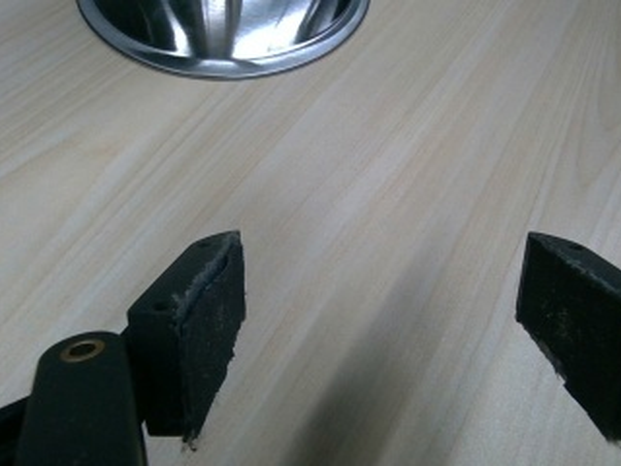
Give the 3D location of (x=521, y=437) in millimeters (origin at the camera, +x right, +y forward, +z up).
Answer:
(66, 126, -64)

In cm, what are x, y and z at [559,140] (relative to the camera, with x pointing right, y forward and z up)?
(11.4, 18.2, 4.2)

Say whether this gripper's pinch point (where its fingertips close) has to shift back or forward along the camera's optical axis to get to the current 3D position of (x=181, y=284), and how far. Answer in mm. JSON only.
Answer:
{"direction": "back", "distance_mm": 37}

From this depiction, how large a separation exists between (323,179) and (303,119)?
32mm

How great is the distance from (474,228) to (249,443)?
0.11 meters

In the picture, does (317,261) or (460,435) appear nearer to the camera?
(460,435)

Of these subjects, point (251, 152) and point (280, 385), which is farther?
point (251, 152)

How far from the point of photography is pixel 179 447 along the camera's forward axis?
12.4cm

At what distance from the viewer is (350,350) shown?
0.14 m

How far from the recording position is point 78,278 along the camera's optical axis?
0.484 ft

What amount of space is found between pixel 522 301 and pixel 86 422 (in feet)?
0.28

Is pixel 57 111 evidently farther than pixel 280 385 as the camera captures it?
Yes

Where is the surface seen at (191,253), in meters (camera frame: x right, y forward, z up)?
(-0.024, 0.088, -0.004)

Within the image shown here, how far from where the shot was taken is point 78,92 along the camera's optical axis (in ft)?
0.61

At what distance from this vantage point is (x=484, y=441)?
0.13 metres

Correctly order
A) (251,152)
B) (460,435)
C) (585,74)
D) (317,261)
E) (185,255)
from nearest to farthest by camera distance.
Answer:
1. (185,255)
2. (460,435)
3. (317,261)
4. (251,152)
5. (585,74)

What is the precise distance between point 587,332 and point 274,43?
6.98 inches

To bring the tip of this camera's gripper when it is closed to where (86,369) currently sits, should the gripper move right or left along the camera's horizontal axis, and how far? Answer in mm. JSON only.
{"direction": "left", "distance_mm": 51}

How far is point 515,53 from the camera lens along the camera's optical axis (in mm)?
208

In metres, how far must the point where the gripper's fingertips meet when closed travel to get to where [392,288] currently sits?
0.04

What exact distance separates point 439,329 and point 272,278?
0.198 feet

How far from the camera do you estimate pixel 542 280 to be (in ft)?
0.28

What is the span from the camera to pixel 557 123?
0.612 feet

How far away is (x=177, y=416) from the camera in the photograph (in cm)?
7.1

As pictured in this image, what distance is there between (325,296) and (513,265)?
2.83 inches

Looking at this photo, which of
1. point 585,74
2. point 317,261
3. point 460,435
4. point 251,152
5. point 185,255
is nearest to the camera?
point 185,255

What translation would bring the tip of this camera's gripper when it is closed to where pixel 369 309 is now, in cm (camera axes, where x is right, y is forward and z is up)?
(0.2, 3.3, -1.9)
